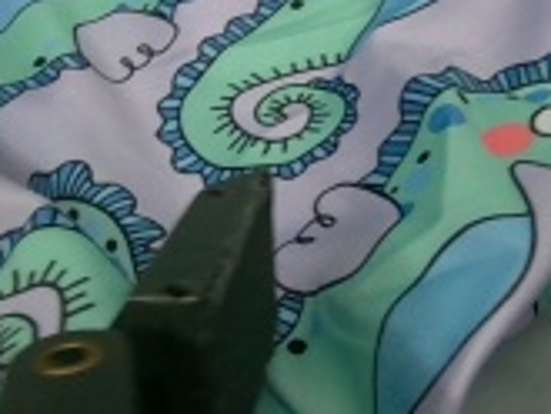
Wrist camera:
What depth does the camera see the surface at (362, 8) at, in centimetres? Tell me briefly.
From the lens, the surface at (362, 8) is about 15.9 cm away.
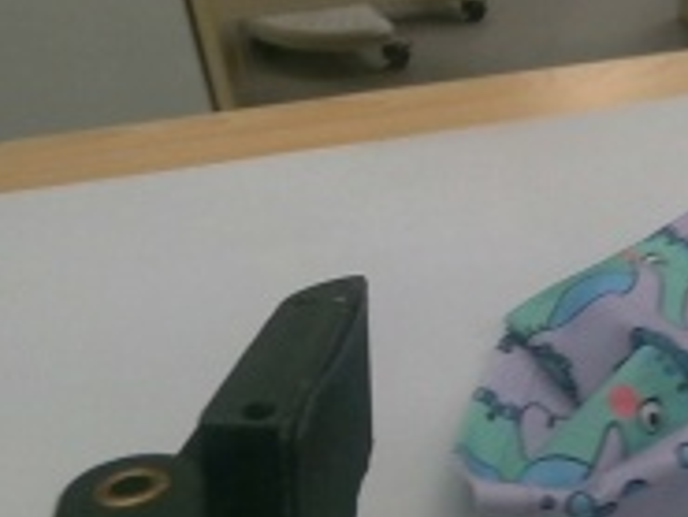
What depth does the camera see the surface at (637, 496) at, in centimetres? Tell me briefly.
From the lens, the surface at (637, 496) is about 17.7 cm away.
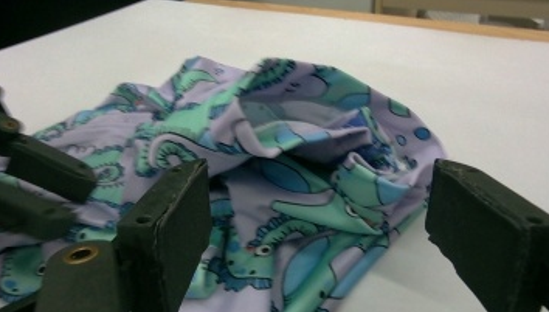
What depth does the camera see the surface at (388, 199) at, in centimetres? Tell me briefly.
From the lens, the surface at (388, 199) is about 15.6 cm away.
